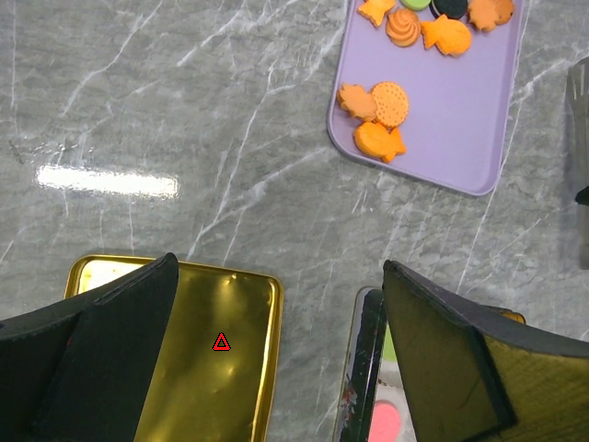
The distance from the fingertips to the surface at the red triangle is 0.200 metres.
